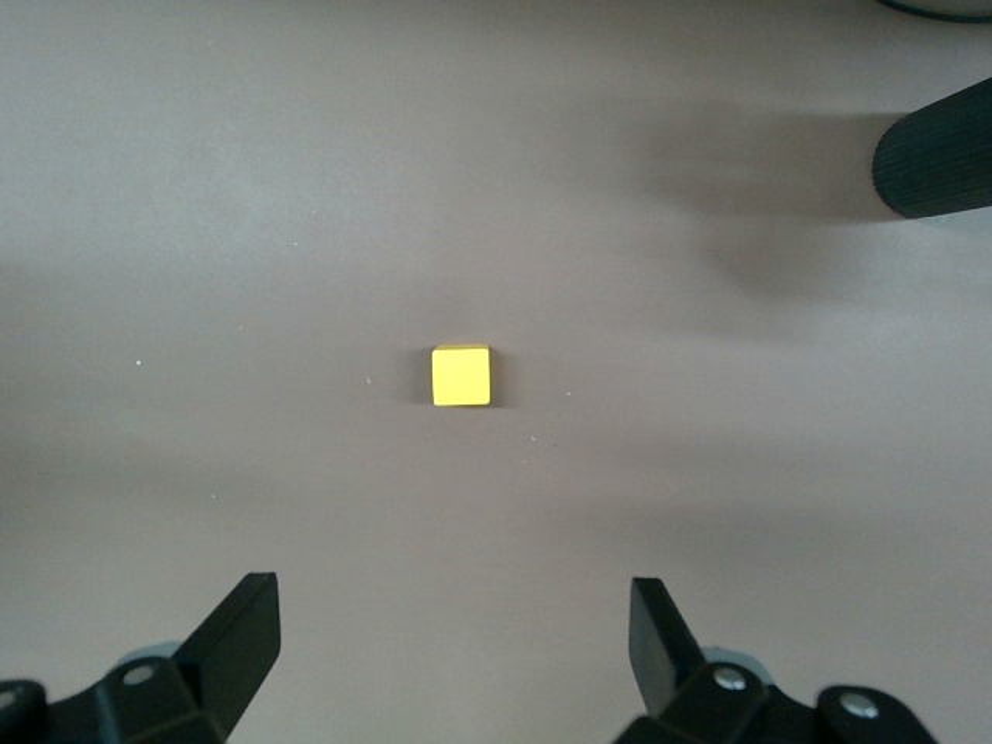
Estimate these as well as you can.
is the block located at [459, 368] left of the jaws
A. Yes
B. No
A. Yes
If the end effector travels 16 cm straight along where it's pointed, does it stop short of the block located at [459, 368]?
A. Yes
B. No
A. Yes
